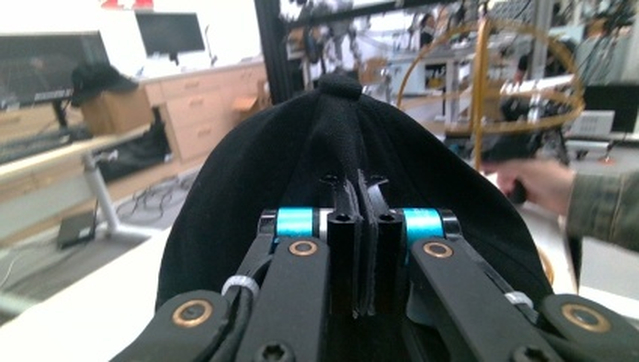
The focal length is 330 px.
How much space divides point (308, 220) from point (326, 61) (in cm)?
420.3

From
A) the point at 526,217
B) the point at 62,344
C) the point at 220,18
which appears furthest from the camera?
the point at 220,18

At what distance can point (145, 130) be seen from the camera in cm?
161.5

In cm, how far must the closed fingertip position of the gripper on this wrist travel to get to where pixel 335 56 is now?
412.1

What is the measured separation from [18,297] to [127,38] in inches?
91.05

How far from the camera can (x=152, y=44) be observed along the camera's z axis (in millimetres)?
3082

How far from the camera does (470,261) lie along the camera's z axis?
69 millimetres

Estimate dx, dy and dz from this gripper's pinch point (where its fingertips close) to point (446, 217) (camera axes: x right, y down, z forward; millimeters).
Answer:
(25, 3, -25)

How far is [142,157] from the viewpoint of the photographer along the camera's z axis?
2749 mm

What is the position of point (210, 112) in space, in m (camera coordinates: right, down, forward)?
(-1.075, -0.671, 3.205)

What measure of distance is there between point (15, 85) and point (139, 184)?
129.7cm

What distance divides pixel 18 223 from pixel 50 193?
187mm

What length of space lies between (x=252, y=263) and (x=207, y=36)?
3991mm

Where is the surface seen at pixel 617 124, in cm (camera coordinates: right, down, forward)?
(204.8, -38.8, 223.7)

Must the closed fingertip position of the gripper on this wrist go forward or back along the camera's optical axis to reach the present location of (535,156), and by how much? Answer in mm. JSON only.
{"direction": "forward", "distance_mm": 288}

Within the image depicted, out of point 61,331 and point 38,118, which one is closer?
point 61,331

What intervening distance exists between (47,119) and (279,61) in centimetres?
180.0

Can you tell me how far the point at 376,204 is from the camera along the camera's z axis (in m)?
0.093

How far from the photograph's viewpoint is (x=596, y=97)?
2273 mm

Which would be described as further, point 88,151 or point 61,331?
point 88,151

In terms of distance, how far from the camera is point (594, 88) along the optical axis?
2.272 metres

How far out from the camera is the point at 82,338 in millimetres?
345

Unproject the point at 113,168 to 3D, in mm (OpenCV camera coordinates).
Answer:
(-1628, -100, 2569)

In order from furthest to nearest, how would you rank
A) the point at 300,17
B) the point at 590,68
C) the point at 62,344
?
the point at 590,68, the point at 300,17, the point at 62,344

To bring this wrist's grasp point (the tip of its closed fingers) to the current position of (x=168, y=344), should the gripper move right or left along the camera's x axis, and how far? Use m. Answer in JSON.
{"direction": "left", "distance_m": 0.033}

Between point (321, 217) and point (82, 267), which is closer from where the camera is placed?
point (321, 217)

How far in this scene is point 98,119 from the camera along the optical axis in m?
1.456
